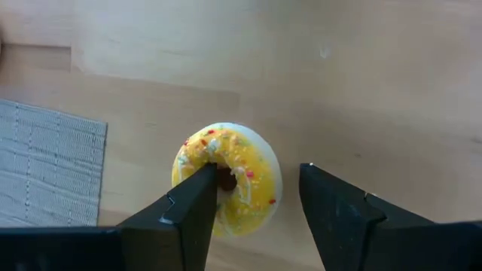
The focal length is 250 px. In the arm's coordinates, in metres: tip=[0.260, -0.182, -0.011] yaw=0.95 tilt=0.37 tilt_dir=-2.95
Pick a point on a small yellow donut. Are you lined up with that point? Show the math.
Small yellow donut: at (226, 177)
Where the gripper would land: (264, 177)
Offset right in the image: about -0.014 m
Offset up in the image: about 0.002 m
Image right, in the arm's axes = (cos(yaw), sin(yaw)) = (cos(0.95), sin(0.95)) = (0.582, 0.813)
Image up, in the arm's axes = (-sin(yaw), cos(yaw)) = (-0.813, 0.582)
Move = offset right * image right + offset up * image up = -0.014 * (0.582, 0.813) + 0.002 * (-0.813, 0.582) = (-0.010, -0.010) m
New position = tip + move = (0.260, -0.182) + (-0.010, -0.010) = (0.250, -0.192) m
Length of the move = sqrt((-0.010)^2 + (-0.010)^2) = 0.014 m
Lined up (within 0.02 m)? 0.014 < 0.02, so yes
